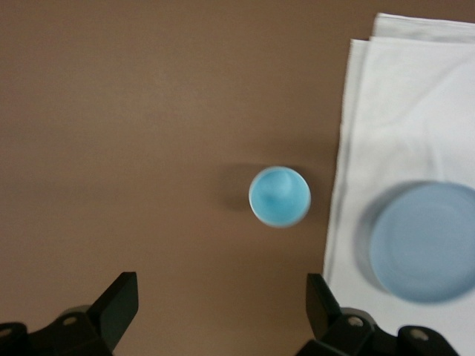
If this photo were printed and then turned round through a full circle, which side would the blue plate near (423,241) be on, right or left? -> Right
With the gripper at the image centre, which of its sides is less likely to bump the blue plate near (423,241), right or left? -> Left
